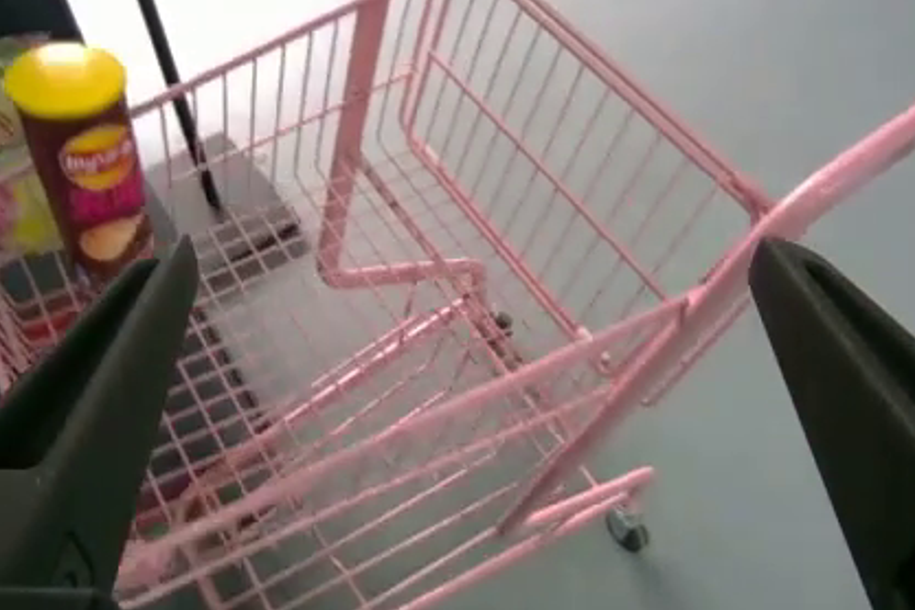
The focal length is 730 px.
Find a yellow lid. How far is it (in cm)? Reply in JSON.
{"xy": [62, 80], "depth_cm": 43.2}
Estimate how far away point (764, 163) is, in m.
1.686
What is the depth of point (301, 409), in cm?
103.6
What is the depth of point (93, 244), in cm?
51.8
